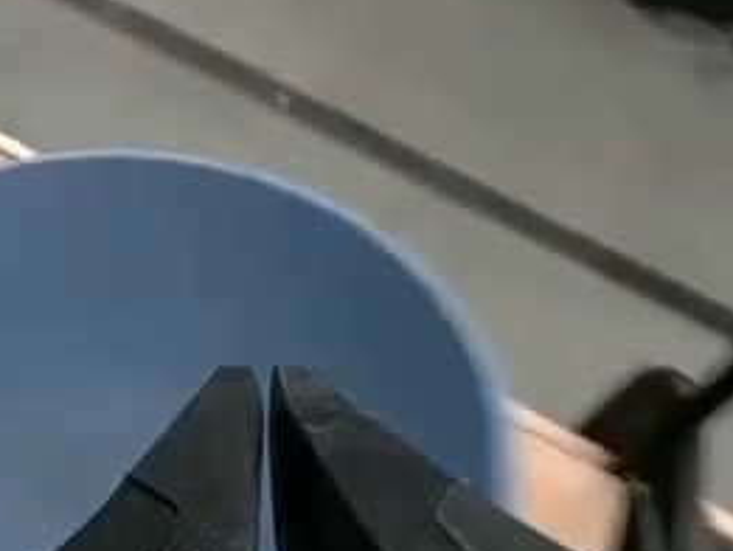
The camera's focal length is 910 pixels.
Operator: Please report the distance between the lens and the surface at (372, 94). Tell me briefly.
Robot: 1.84 metres or so.
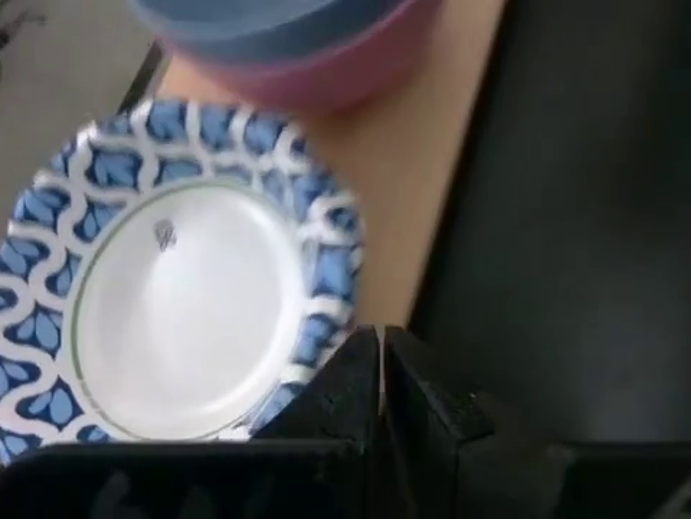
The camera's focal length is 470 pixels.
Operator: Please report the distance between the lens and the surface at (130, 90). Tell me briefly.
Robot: 1.64 metres or so.
